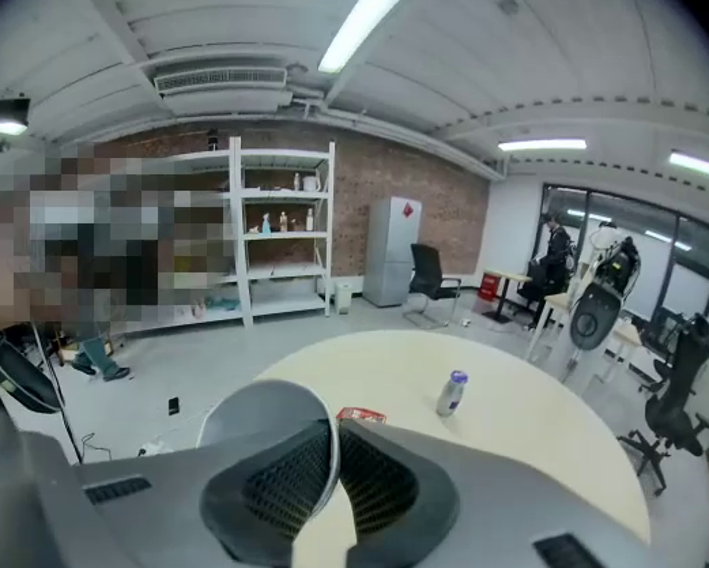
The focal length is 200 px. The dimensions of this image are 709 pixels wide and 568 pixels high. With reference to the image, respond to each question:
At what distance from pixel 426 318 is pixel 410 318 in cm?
25.8

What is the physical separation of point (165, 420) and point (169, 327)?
1511 millimetres

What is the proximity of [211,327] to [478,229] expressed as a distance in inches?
209.97

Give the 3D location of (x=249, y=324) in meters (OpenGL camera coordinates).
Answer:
(-1.212, -0.450, -2.163)

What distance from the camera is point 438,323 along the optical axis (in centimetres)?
271.1

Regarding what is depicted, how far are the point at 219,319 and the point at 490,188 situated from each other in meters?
5.710

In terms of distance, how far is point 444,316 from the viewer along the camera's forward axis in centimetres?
295.1

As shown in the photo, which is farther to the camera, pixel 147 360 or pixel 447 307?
pixel 447 307

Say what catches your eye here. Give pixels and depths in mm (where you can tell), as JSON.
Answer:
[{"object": "small blue-capped bottle", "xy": [452, 392], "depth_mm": 374}, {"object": "crumpled red wrapper", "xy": [364, 414]}, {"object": "pale grey cup", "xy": [256, 431]}]

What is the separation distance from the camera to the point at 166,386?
42.81 inches

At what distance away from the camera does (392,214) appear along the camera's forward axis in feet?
8.718

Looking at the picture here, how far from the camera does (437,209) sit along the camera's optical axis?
3715mm

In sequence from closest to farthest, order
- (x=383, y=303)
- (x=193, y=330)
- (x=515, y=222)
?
(x=193, y=330), (x=383, y=303), (x=515, y=222)

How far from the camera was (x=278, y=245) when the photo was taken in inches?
105.03

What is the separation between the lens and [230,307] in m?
2.218

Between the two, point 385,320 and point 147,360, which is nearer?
point 147,360

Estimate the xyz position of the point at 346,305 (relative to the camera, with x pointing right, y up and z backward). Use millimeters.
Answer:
(-108, -288, -2714)

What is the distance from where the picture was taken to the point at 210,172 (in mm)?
2039
